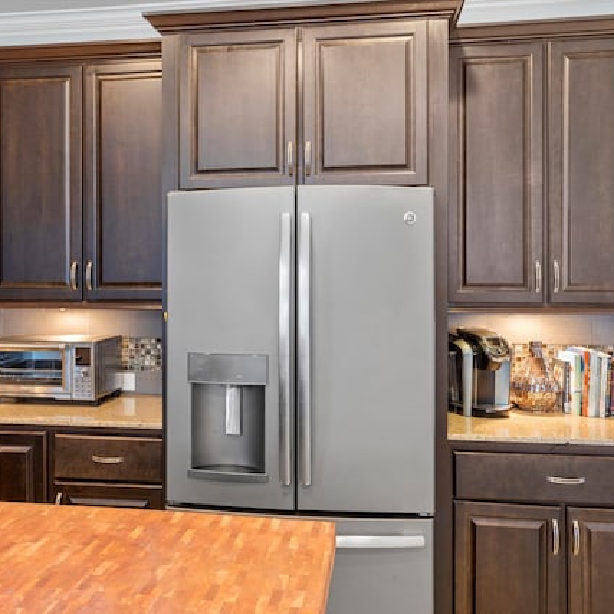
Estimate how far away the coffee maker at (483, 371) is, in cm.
268.6
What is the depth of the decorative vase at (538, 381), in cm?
277.7
